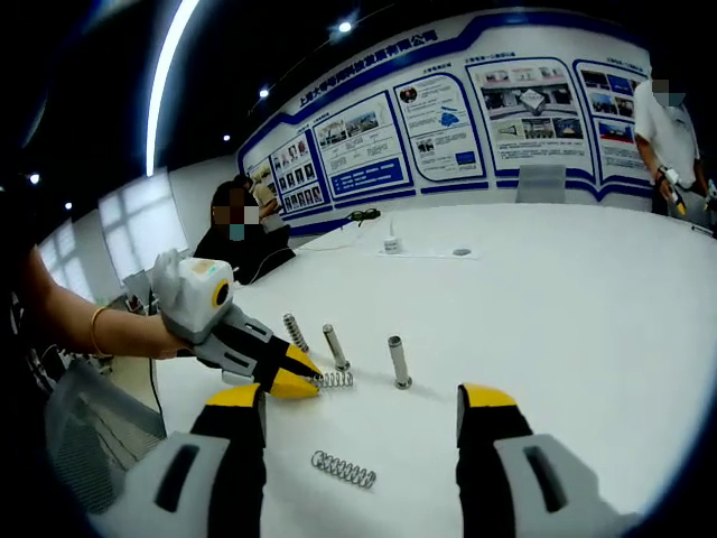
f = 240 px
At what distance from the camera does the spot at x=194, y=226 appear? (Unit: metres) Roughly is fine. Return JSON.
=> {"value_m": 3.8}
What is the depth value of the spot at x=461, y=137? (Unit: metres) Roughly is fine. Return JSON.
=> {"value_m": 1.7}
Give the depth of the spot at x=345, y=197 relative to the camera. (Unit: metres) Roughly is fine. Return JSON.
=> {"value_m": 2.9}
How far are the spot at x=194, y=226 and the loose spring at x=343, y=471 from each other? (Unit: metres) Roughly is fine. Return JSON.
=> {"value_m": 5.1}
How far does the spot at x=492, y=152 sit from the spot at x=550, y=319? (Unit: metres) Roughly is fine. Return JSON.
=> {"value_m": 2.0}
